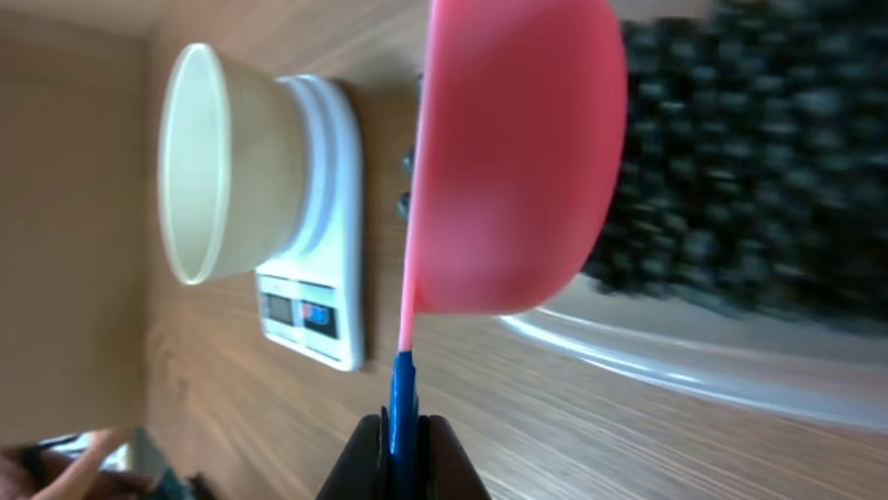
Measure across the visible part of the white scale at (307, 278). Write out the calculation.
Real span ≈ 21.3 cm
Edge pixels: (307, 75), (310, 356)
Apparent span = √((310 - 307)² + (356 - 75)²) = 281 px
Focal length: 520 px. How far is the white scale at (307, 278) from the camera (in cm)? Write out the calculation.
Distance = focal length · real span / apparent span = 520 · 21.3 / 281 = 39.4 cm
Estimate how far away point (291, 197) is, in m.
0.342
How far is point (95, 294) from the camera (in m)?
1.000
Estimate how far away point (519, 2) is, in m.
0.091
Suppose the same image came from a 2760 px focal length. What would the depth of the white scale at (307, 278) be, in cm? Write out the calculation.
Distance = focal length · real span / apparent span = 2760 · 21.3 / 281 = 209.2 cm
